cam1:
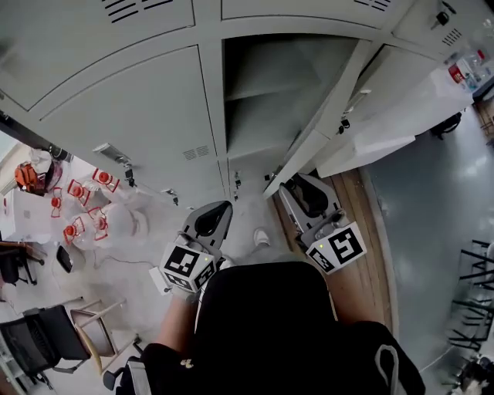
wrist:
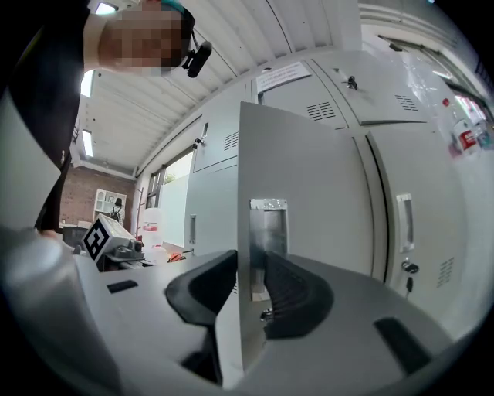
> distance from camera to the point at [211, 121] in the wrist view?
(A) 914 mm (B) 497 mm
(B) 497 mm
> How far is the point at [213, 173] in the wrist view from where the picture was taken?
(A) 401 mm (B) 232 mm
(A) 401 mm
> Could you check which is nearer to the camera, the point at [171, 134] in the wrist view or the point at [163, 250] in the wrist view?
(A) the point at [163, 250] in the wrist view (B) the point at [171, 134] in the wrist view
(A) the point at [163, 250] in the wrist view
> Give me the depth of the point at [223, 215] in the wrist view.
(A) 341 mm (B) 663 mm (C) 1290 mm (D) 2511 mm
(A) 341 mm
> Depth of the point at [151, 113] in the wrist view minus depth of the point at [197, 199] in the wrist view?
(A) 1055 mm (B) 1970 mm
(A) 1055 mm
